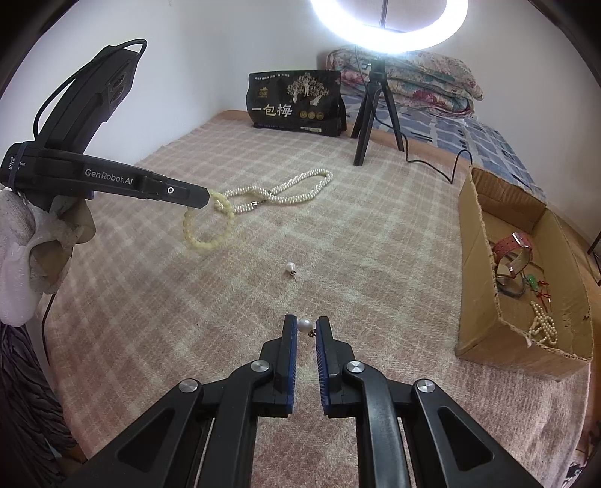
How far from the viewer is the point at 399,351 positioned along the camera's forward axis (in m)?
0.159

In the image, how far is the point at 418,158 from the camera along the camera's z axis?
1.234 feet

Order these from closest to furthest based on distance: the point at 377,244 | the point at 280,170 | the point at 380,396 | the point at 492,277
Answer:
the point at 380,396
the point at 492,277
the point at 377,244
the point at 280,170

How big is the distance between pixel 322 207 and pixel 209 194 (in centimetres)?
14.0

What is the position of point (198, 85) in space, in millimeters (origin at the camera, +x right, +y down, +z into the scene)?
(-295, -500, 466)

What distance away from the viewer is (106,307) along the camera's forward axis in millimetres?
188

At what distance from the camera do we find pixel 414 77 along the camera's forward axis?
69.5 centimetres

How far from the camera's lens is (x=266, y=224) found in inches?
10.10

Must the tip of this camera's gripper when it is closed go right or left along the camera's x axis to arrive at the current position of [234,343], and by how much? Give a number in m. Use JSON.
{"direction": "left", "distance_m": 0.055}

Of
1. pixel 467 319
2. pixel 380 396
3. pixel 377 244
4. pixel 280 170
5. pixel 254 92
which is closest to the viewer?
pixel 380 396

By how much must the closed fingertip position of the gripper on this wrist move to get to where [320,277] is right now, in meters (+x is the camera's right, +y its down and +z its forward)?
(0.015, -0.021, 0.078)

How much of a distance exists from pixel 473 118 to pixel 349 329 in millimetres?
1597

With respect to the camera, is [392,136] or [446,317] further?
[392,136]

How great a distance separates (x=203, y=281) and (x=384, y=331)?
16.9 cm

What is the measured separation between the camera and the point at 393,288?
0.196 meters

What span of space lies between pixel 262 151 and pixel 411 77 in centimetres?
88.8

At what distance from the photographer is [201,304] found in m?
0.193

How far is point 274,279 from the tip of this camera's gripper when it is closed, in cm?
8.6

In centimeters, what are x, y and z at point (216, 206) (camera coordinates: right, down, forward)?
(-11.1, -7.1, 28.1)

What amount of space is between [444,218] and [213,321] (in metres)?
0.294

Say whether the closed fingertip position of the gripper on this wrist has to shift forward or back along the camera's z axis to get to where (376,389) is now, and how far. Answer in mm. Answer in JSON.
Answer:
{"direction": "back", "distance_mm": 62}

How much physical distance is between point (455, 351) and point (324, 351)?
0.456ft

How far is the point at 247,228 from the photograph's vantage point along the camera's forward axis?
0.833 ft

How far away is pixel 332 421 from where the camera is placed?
129mm

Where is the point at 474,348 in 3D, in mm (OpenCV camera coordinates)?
(132, 67, 131)

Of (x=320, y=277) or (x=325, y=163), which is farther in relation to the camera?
(x=325, y=163)

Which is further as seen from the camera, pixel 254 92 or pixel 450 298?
pixel 254 92
